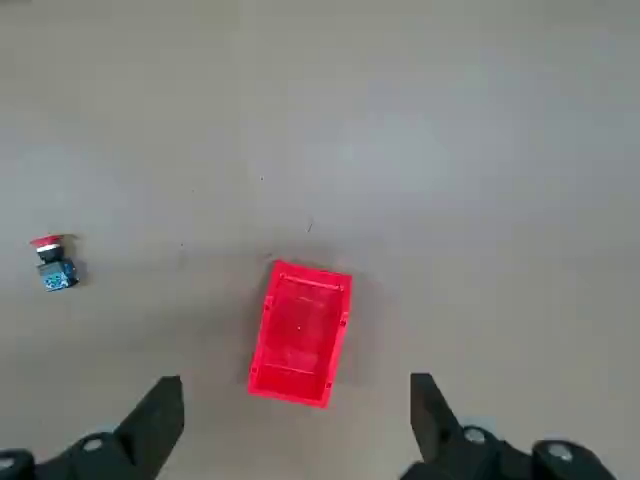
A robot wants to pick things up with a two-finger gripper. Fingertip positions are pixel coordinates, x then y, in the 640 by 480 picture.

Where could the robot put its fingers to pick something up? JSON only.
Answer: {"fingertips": [[40, 279], [75, 244]]}

